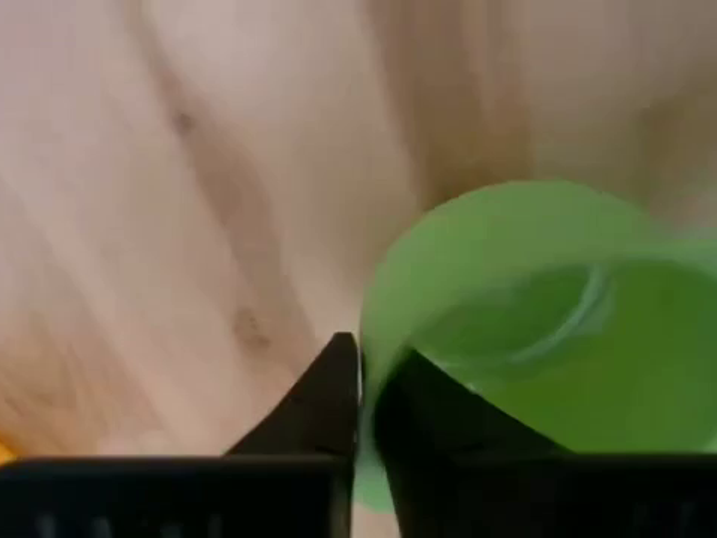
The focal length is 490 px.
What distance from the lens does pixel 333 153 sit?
4.21 inches

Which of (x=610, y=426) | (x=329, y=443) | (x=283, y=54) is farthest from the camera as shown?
(x=610, y=426)

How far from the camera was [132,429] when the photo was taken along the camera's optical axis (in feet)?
0.481

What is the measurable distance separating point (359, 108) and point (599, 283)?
7.3cm

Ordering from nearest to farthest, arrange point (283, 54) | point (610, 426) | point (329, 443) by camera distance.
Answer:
1. point (329, 443)
2. point (283, 54)
3. point (610, 426)

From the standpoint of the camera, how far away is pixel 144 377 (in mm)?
137

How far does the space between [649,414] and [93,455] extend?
0.530 feet

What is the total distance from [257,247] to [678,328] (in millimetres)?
100

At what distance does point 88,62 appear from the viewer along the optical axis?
9.7 cm

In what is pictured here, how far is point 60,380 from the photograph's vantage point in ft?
0.451

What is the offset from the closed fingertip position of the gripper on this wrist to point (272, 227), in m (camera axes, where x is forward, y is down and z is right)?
(0.005, -0.030, -0.022)

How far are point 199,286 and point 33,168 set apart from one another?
4.8 cm

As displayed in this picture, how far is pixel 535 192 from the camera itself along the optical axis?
0.110 metres

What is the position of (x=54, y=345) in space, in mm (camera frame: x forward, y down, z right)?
(131, 22, -88)

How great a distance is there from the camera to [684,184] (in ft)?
0.367

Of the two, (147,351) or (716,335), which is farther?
(147,351)

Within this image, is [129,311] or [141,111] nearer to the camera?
[141,111]

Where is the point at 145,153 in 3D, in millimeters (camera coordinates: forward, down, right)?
(106, -26, -49)

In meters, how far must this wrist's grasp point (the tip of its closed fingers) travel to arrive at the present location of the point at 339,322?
0.020

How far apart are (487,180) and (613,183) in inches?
1.08

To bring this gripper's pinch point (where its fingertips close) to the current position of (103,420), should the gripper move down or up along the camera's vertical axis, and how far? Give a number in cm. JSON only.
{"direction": "down", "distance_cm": 2.7}

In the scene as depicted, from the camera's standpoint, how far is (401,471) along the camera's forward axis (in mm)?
77

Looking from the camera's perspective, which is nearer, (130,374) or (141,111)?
(141,111)

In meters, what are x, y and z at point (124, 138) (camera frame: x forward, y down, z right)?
(0.105, -0.029, -0.053)

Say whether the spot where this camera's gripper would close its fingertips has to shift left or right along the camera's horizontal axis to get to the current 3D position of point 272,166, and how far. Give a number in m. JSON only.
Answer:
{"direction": "left", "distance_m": 0.020}

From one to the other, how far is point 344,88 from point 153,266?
6.5 centimetres

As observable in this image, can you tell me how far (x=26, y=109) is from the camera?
10.1cm
